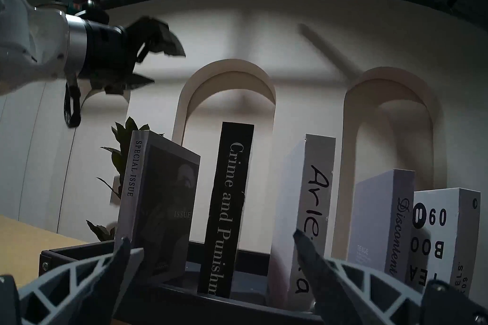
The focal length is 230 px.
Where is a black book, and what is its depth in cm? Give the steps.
Pixel: (228, 197)
Edge pixels: (209, 206), (242, 211)
Size in pixels = √((242 − 209)² + (211 − 206)²) = 33 px
Physical size ≈ 4.0 cm
Depth = focal length × physical size / size in pixels = 230 × 4.0 / 33 = 27.9 cm
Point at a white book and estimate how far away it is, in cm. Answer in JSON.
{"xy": [303, 197], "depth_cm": 28.3}
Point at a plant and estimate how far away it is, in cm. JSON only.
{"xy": [122, 132], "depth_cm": 158.8}
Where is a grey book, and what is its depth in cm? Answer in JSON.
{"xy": [381, 214], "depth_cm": 29.4}
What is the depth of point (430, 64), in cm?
143.8
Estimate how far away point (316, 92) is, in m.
1.64
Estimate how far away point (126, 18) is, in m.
2.16
